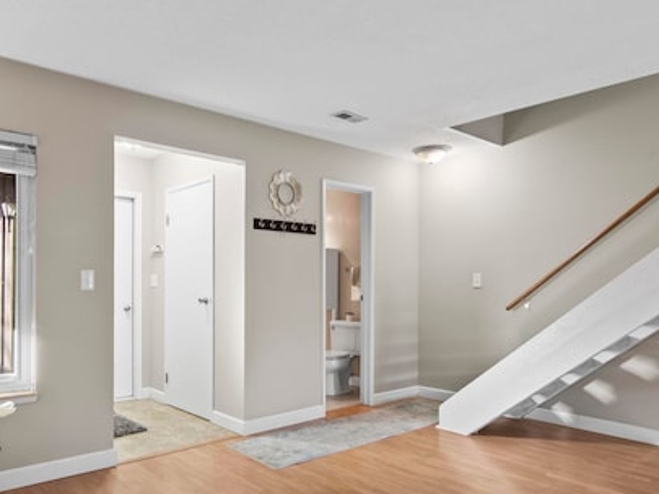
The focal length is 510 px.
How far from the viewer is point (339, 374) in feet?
17.7

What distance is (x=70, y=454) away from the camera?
2959 millimetres

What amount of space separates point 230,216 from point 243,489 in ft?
7.15

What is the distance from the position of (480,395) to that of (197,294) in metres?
2.54

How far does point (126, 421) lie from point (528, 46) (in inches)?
158

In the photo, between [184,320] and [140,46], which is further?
[184,320]

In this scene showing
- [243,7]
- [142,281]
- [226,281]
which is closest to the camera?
[243,7]

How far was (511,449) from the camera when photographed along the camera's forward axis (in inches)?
154

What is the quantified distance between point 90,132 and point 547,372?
3632 millimetres

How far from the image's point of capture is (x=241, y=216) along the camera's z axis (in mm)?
4096

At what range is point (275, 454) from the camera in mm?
3529

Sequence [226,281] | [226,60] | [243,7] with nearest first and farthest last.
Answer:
[243,7] < [226,60] < [226,281]

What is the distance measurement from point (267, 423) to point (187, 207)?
6.88ft

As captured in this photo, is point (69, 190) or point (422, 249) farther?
point (422, 249)

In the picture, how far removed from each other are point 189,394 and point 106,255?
6.03ft

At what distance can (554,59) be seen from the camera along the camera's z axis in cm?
325

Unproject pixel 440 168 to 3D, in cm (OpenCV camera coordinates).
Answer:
(112, -82, 561)

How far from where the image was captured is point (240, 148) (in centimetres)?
407

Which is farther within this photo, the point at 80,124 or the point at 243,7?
the point at 80,124

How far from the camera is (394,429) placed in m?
4.26

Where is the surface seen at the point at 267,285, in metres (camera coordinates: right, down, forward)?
(-0.53, 0.32, 4.20)

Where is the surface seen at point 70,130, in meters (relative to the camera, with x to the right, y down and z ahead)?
(-1.66, -0.75, 3.09)

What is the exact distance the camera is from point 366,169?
16.9 feet
